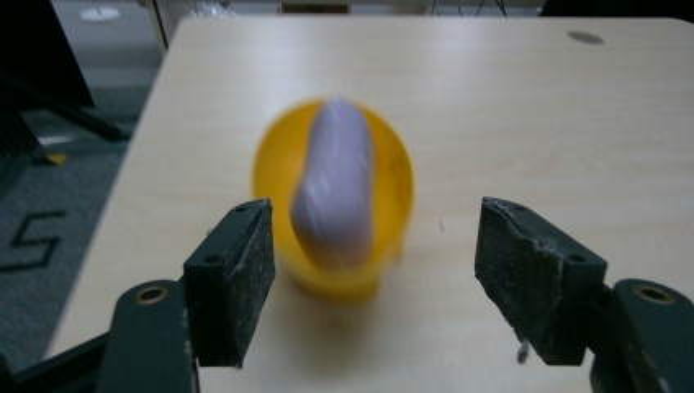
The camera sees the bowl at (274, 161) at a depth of 0.20 m.
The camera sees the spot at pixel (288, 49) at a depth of 0.40 m.
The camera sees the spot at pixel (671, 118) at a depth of 0.36 m.
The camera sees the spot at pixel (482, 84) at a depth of 0.38 m.
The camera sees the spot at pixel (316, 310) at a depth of 0.18 m.
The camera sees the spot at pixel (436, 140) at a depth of 0.30 m.
